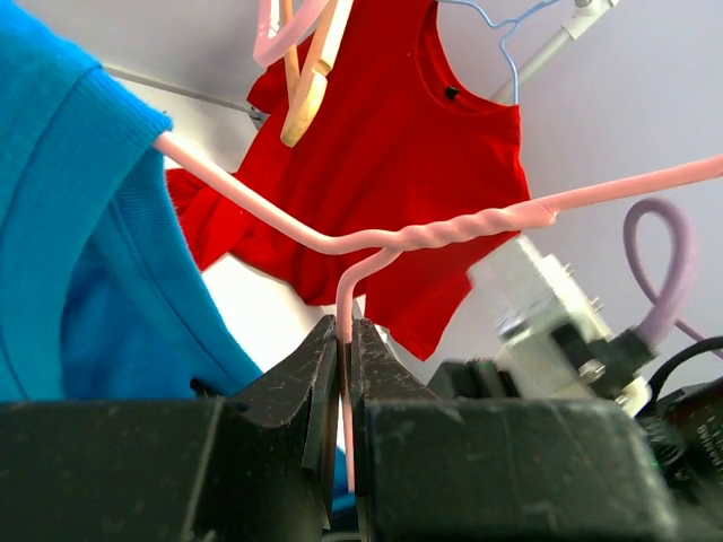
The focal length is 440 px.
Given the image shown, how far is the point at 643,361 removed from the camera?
135mm

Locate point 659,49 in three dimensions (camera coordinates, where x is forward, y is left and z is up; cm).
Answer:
(50.2, -33.8, 26.2)

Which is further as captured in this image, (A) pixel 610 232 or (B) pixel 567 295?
(A) pixel 610 232

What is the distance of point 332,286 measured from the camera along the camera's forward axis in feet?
2.033

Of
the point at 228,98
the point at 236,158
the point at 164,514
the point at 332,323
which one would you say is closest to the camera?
the point at 164,514

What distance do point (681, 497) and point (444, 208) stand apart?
1.325 feet

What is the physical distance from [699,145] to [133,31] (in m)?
0.750

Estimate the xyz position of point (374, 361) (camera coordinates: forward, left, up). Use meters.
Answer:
(0.101, -0.002, -0.019)

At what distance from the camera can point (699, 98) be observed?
1.590 feet

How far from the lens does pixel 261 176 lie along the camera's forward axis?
0.638 meters

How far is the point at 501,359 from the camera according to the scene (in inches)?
7.52

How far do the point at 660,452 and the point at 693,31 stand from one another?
0.527 m

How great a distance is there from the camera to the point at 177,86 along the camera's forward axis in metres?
0.738

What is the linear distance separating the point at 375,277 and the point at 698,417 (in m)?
0.432

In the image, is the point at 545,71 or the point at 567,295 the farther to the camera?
the point at 545,71

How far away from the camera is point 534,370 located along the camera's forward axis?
0.477 feet

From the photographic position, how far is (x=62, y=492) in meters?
0.030

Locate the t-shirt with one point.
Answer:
(78, 247)
